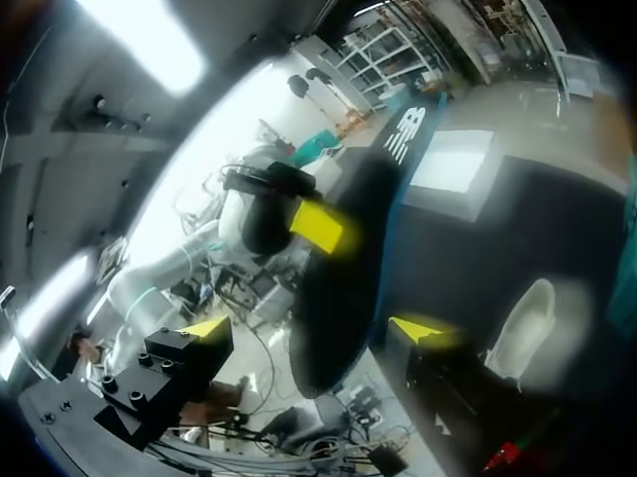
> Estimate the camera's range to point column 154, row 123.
264.8 cm.
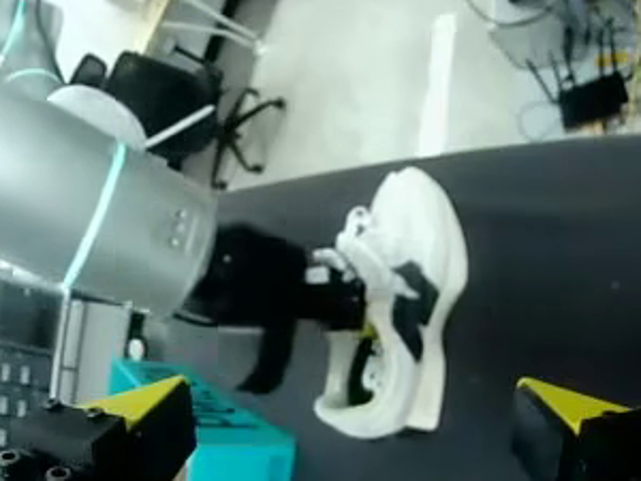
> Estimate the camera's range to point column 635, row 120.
87.5 cm.
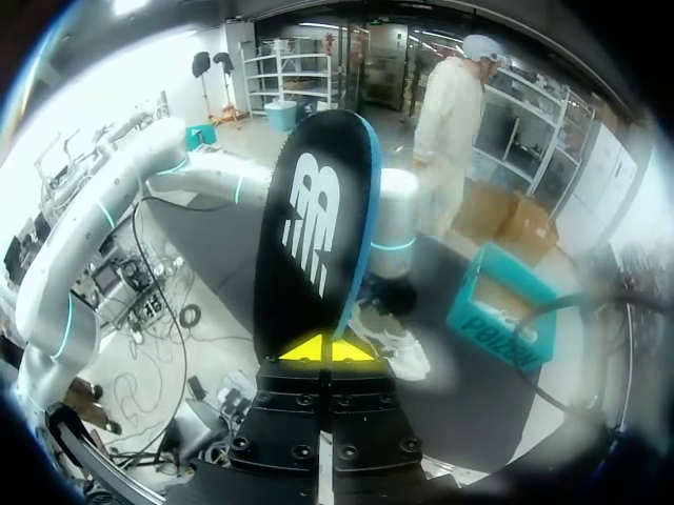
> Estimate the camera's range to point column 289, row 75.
291.0 cm.
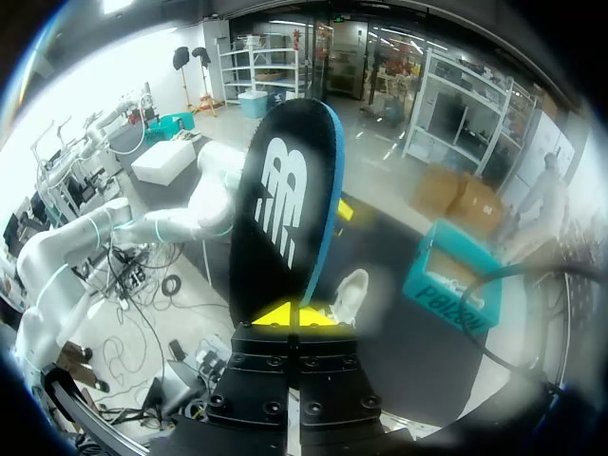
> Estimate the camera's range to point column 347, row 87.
439.4 cm.
